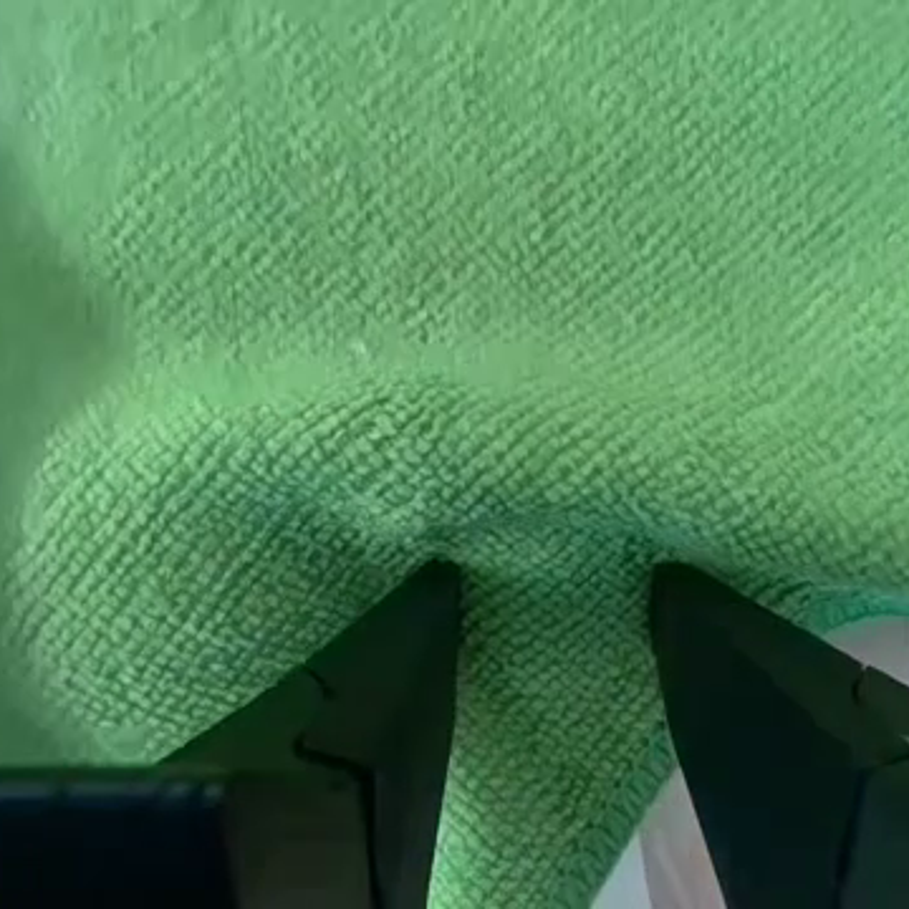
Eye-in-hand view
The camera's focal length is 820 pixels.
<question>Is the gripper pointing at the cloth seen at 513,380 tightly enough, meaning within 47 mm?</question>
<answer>Yes.</answer>
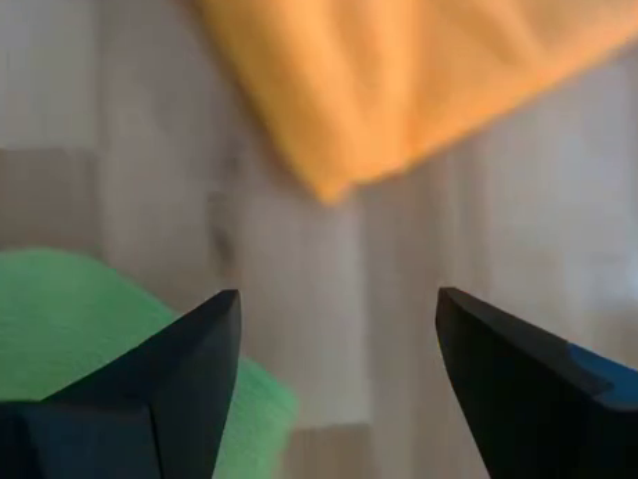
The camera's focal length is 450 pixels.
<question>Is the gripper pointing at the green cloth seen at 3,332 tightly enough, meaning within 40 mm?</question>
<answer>No.</answer>
